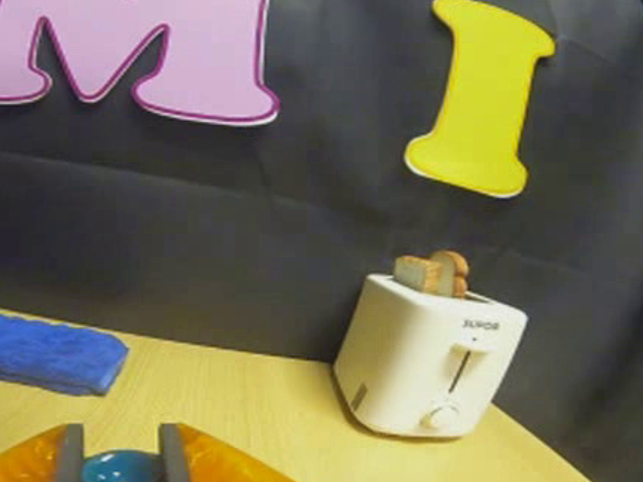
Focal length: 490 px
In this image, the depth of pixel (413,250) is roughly 542 millimeters.
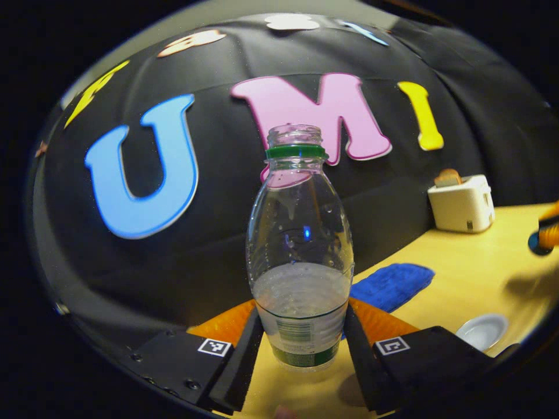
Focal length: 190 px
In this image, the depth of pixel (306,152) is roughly 86 millimeters.
